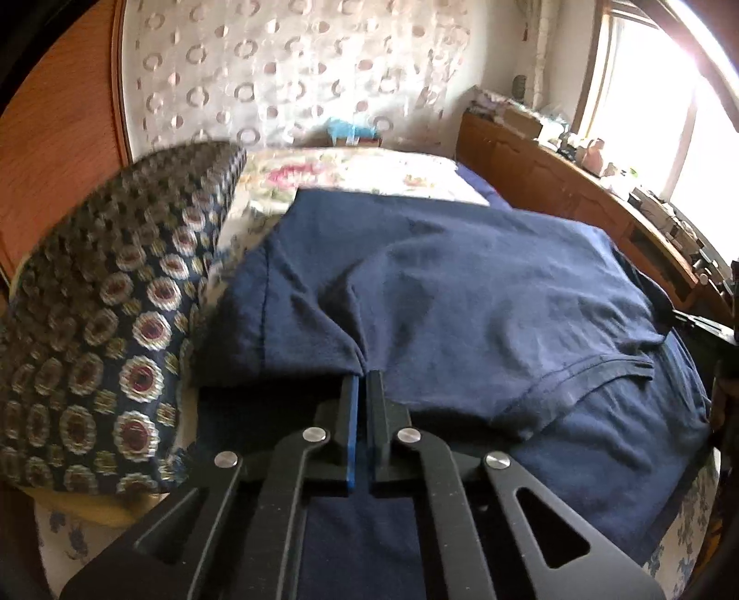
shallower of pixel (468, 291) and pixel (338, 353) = pixel (338, 353)
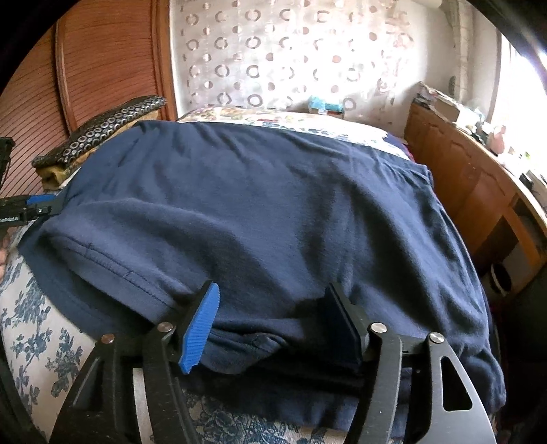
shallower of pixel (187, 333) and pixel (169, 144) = pixel (187, 333)
